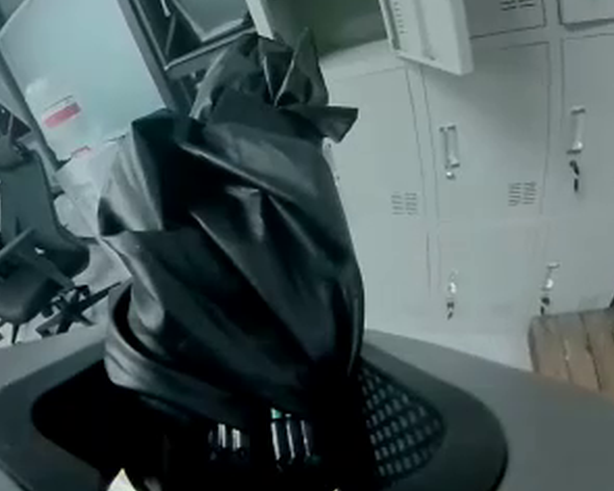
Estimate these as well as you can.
<question>How far is pixel (188, 98) from where the picture was taken? Tell me briefly.</question>
<answer>It's roughly 158.2 centimeters from the lens.</answer>
<question>Pixel (415, 5) to pixel (55, 311), how far? Tell me briefly.</question>
<answer>Best guess: 207.0 centimeters.</answer>
<question>Give me the range from the camera to pixel (13, 323). Tell me briefly.</question>
<answer>The camera is 112.2 centimeters from pixel (13, 323).</answer>
<question>Say whether pixel (415, 5) is located less than 99 centimeters from the camera that shot this. (Y/N)</question>
<answer>Y</answer>
<question>In this photo, does pixel (490, 157) lie less than 30 centimeters from the point the shot was taken from? (Y/N)</question>
<answer>N</answer>
